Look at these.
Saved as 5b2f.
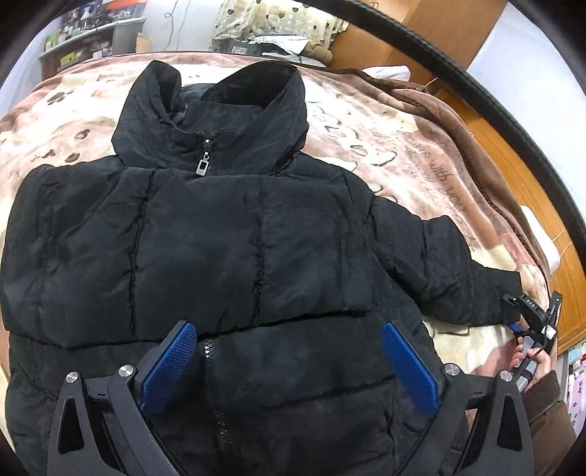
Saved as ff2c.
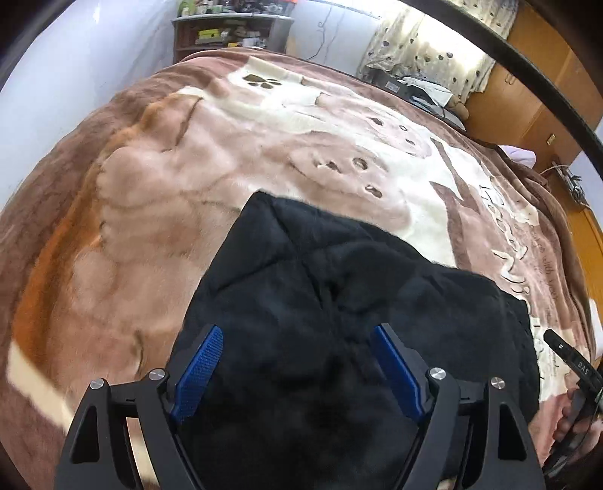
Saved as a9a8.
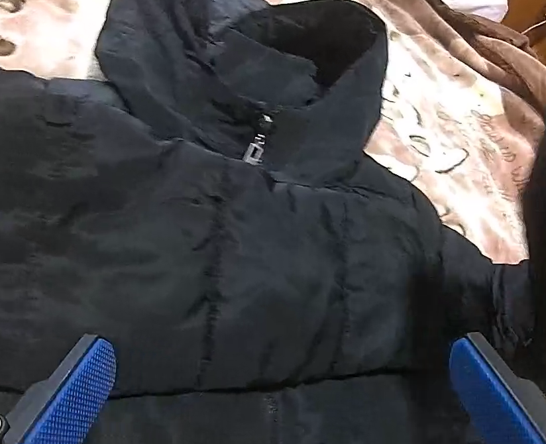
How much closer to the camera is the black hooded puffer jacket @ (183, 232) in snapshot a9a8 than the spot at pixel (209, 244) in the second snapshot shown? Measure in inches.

2.4 inches

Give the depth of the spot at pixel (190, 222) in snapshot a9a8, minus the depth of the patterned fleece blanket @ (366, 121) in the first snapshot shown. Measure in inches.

-14.0 inches

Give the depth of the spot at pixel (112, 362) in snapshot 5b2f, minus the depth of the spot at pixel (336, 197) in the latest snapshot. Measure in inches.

-7.4 inches

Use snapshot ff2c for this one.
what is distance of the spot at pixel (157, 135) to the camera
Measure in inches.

11.8 inches

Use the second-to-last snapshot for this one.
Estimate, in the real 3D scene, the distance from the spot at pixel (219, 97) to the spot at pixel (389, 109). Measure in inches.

24.9 inches

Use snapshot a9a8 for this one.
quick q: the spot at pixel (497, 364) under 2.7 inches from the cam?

Nope

